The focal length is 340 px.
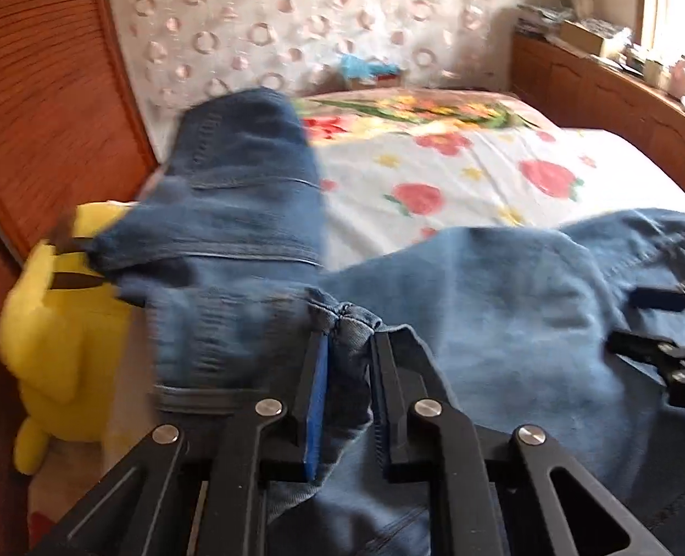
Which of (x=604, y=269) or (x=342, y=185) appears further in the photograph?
(x=342, y=185)

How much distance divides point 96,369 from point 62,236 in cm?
19.9

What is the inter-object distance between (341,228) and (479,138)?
0.228 meters

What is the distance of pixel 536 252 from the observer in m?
0.198

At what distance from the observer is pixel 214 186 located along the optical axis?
229mm

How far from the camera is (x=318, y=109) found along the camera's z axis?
3.619ft

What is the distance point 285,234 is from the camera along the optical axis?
200mm

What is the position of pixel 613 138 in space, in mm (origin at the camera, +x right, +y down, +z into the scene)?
(415, -208, 362)

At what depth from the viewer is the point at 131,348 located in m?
0.201

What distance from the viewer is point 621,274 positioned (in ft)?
0.665

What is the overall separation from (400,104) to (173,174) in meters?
1.059

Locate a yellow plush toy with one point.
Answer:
(54, 332)

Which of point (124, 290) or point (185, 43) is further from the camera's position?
point (185, 43)

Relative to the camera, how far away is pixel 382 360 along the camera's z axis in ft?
0.324

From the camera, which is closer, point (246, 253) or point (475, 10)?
point (246, 253)

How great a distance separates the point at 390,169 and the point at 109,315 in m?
0.396

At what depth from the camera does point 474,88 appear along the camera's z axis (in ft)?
5.623

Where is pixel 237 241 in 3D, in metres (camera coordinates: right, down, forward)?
(-0.061, -0.021, 0.189)

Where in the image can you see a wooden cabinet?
(627, 112)
